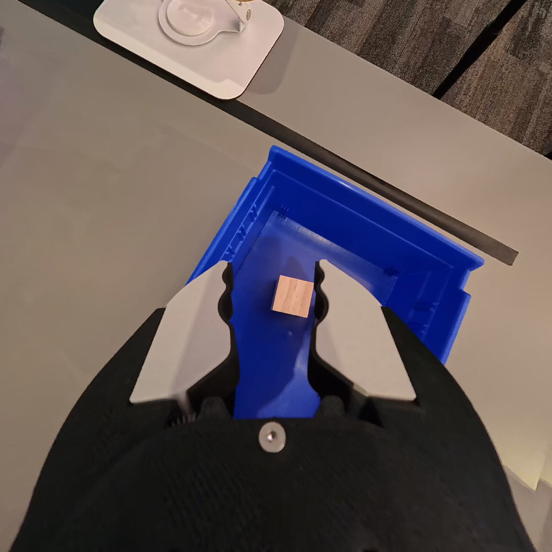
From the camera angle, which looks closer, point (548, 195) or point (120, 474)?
point (120, 474)

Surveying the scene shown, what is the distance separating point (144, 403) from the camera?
0.061 m

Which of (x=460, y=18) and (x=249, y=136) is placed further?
(x=460, y=18)

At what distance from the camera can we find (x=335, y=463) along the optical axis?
4.6 cm

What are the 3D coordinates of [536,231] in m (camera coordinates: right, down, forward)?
(0.366, -0.063, 0.325)

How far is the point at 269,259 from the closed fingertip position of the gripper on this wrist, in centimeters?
14.8

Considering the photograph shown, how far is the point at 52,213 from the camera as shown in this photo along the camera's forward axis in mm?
283

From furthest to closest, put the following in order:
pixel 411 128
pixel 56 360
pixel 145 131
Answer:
pixel 411 128 → pixel 145 131 → pixel 56 360

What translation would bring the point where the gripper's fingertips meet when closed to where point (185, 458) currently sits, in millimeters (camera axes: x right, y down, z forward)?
(-17, 43, -98)

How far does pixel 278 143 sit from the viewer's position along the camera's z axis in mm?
315

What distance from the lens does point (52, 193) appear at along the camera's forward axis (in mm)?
286

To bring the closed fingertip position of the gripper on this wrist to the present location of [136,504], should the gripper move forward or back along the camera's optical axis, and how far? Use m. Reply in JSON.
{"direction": "back", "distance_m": 0.104}

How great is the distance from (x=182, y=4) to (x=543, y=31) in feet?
6.979

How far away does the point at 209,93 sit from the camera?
312mm

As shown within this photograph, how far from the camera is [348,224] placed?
0.825 feet

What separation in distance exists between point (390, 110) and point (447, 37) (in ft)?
5.155

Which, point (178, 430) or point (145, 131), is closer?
point (178, 430)

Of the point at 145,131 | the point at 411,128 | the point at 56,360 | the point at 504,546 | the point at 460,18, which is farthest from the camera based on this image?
the point at 460,18

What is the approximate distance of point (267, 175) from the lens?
21.8 cm

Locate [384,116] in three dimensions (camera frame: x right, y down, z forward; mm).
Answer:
(155, -227, 331)

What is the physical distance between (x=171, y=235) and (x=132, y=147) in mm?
129

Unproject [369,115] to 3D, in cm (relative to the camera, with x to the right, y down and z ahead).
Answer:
(13.4, -22.8, 32.9)

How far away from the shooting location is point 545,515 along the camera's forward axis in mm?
278

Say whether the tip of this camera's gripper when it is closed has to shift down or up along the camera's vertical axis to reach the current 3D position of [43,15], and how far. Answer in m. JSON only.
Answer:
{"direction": "up", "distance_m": 0.345}

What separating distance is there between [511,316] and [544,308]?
5.1 cm

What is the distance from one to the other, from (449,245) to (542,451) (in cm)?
31.3

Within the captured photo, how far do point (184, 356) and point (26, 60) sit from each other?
48.6cm
